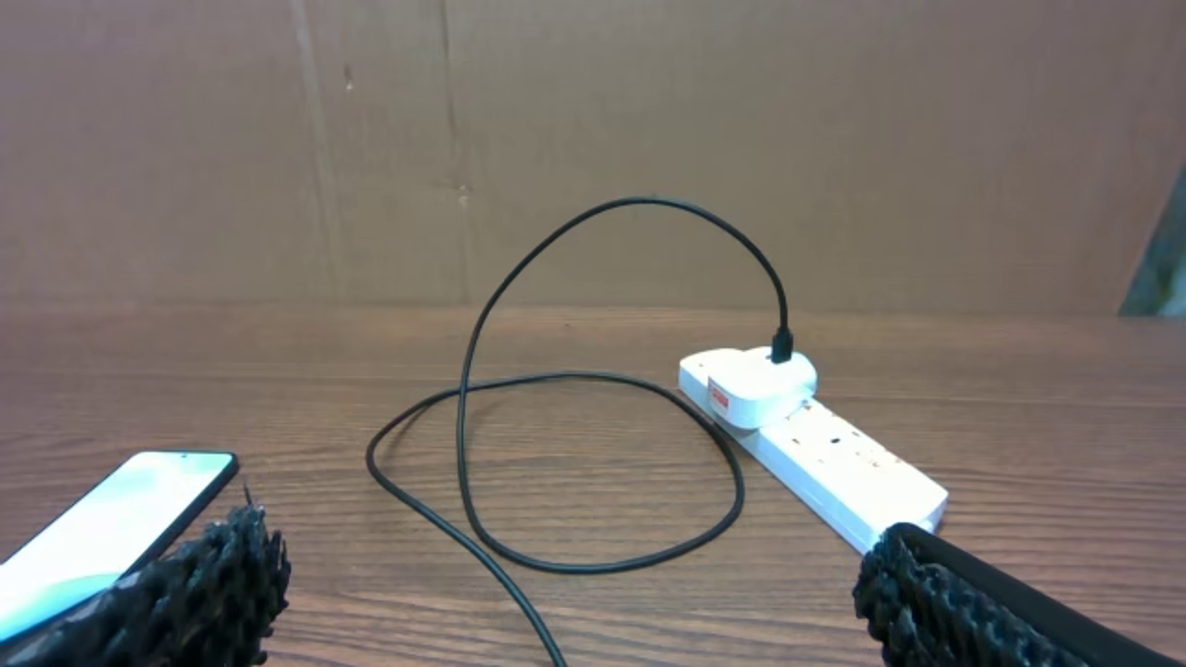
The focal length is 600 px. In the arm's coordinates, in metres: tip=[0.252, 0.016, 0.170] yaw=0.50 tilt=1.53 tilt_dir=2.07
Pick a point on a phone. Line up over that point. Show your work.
Phone: at (117, 528)
Spot straight below the gripper: below the image
Offset right in the image ≈ -0.274 m
Offset up in the image ≈ 0.185 m
Image right, in the arm's axes = (cos(yaw), sin(yaw)) = (cos(0.50), sin(0.50)) = (0.878, 0.479)
Image up, in the arm's axes = (-sin(yaw), cos(yaw)) = (-0.479, 0.878)
Move = offset right · image right + offset up · image up = -0.274 · (0.878, 0.479) + 0.185 · (-0.479, 0.878) = (-0.329, 0.031) m
Goal = tip + move = (0.252, 0.016) + (-0.329, 0.031) = (-0.077, 0.047) m
Length of the move = √((-0.329)² + 0.031²) = 0.330 m
Lined up before moving (within 0.02 m)? 0.330 ≥ 0.02, so no
